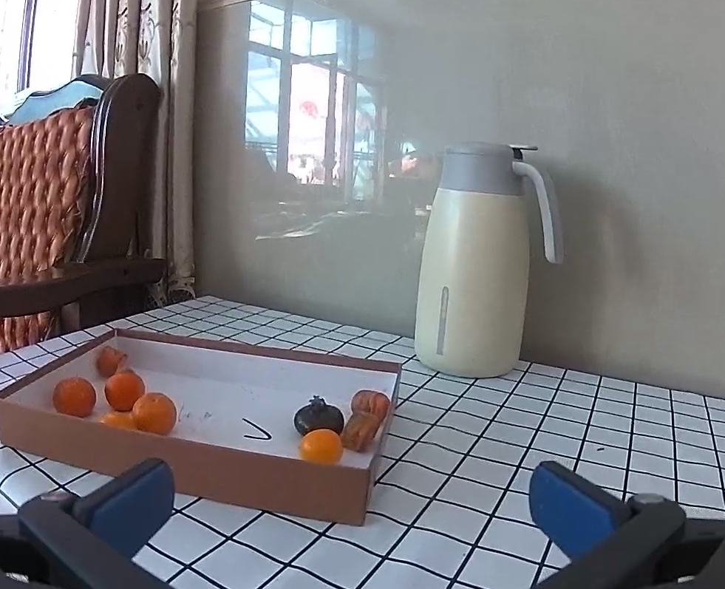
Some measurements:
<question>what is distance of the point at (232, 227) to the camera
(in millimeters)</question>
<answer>About 961 mm.</answer>
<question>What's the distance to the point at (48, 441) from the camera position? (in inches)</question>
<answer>It's 15.3 in away.</answer>
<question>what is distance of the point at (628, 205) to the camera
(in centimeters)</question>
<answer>I'd estimate 64.7 cm.</answer>
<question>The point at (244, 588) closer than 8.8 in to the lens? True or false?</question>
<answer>False.</answer>
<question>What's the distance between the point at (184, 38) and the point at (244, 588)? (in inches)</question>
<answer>Somewhere around 36.2 in.</answer>
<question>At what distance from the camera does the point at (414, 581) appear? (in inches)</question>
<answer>11.8 in or so.</answer>
